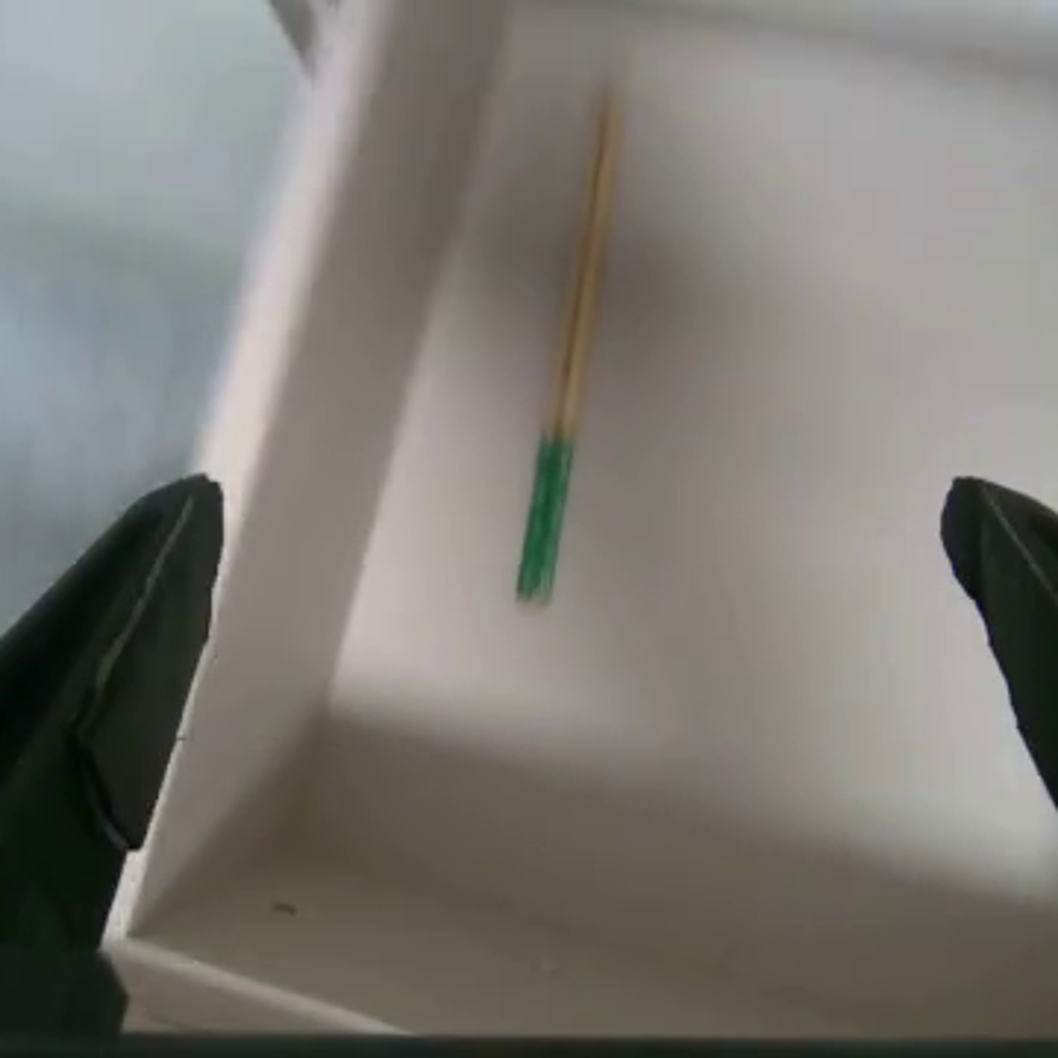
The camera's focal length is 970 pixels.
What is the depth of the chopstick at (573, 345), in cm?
43.6
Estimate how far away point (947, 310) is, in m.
0.41
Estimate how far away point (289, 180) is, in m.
0.30
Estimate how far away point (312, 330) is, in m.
0.31
